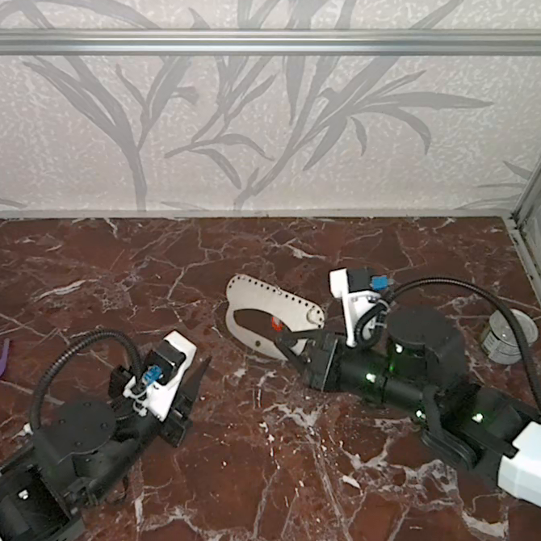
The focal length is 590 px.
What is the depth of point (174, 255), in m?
1.18
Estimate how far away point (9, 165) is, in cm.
118.2
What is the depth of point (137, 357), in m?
0.56
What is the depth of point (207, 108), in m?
1.09
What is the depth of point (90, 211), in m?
1.28
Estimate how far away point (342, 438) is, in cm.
93.5
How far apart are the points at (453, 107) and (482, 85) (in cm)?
5.9
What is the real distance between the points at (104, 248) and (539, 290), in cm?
85.4
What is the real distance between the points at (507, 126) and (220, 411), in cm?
75.9
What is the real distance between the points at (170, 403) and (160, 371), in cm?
6.3
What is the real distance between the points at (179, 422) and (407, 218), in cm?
82.1
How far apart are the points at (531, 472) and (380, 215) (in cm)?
80.8
